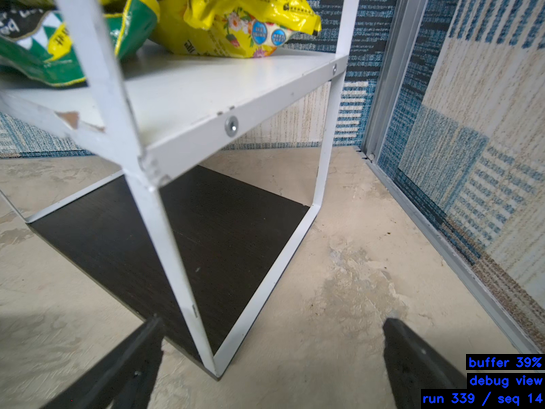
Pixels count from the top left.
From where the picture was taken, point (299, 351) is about 191 mm away.
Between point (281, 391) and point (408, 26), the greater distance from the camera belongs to point (408, 26).
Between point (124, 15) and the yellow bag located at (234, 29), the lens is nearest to point (124, 15).
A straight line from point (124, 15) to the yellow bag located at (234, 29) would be 68 mm long.
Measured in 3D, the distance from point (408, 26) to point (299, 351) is 464 mm.
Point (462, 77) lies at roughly 300 mm from the camera.
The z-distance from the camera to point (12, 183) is 370 mm.
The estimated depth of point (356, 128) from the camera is 491 mm.
